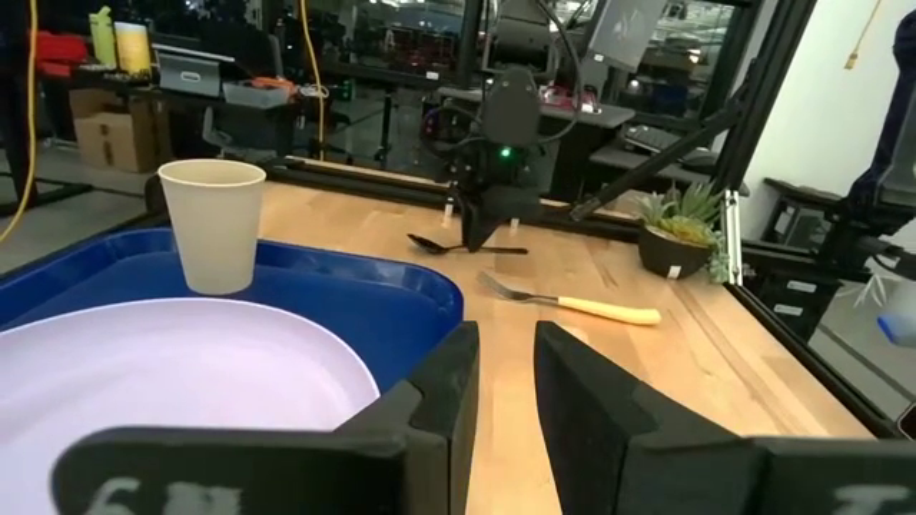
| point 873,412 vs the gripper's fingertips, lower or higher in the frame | lower |
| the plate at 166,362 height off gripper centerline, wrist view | 0.124 m down |
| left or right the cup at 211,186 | left |
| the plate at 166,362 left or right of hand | left |
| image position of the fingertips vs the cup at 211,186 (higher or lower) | lower |
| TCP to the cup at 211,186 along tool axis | 0.283 m |
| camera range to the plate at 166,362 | 0.327 m |
